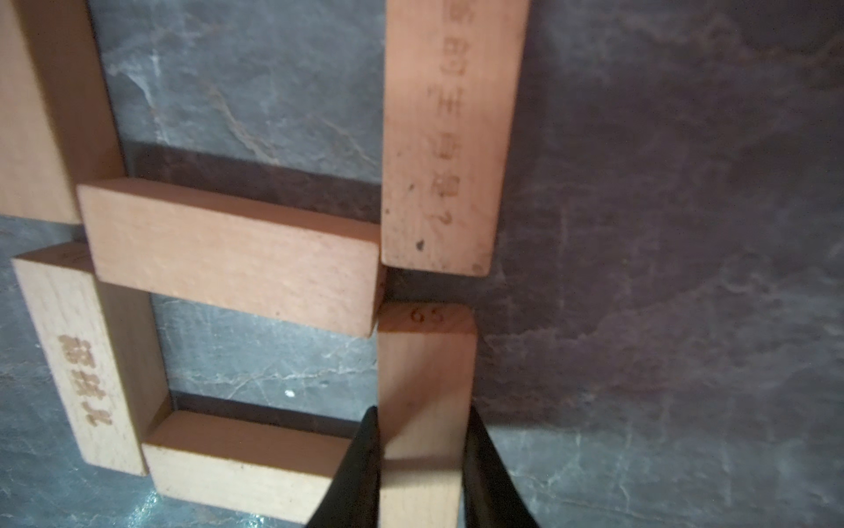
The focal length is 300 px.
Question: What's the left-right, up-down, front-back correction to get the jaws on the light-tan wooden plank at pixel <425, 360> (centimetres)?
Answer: right by 0 cm, up by 3 cm, back by 1 cm

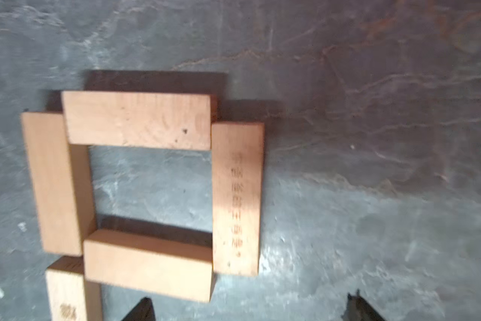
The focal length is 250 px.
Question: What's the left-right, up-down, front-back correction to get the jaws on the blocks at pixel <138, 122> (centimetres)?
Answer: left by 6 cm, up by 5 cm, forward by 6 cm

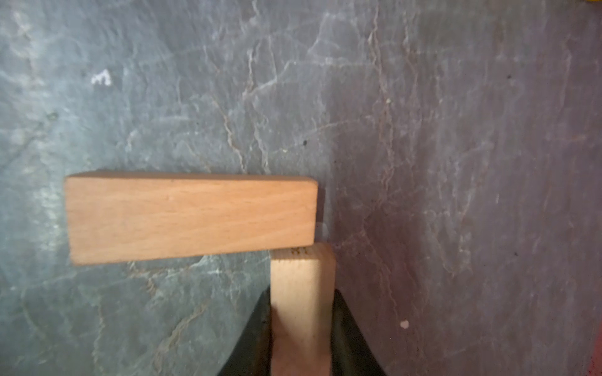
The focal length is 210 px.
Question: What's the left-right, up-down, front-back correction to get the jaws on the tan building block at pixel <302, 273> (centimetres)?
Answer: right by 0 cm, up by 2 cm, back by 0 cm

